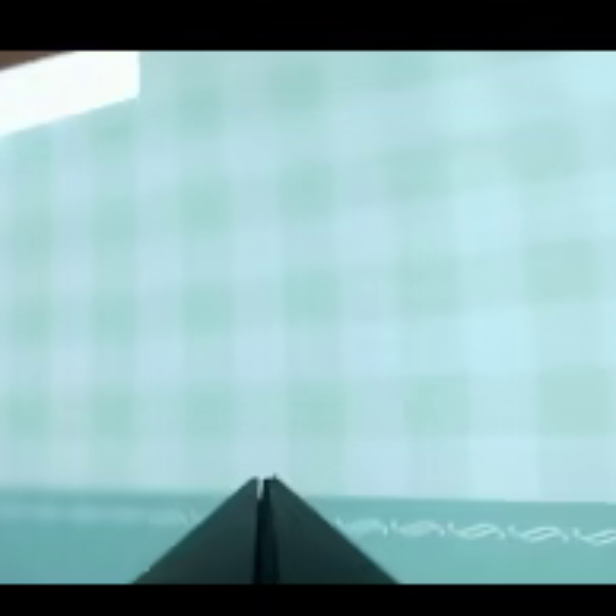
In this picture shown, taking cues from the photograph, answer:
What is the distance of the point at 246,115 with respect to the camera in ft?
1.78

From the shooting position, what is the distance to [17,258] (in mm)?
584

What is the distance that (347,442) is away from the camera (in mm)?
475

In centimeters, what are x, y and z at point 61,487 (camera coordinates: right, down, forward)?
(-18.7, 13.6, 53.5)

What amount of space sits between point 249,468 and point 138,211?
21.5 cm

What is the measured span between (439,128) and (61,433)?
35.1 centimetres

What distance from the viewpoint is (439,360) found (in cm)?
46.9

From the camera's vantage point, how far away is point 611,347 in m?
0.44

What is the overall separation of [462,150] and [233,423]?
9.31 inches

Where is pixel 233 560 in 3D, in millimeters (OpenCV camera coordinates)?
(-14, 49, 137)

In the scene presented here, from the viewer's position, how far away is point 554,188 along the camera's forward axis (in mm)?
466

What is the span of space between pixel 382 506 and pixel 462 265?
0.16 metres

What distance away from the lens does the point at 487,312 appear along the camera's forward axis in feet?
1.53

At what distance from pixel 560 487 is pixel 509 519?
0.04 m

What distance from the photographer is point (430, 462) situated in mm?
458

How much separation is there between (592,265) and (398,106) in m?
0.16

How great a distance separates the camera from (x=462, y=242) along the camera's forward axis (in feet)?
1.57

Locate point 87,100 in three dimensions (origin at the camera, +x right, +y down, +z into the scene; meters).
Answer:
(-0.177, -0.167, 0.585)
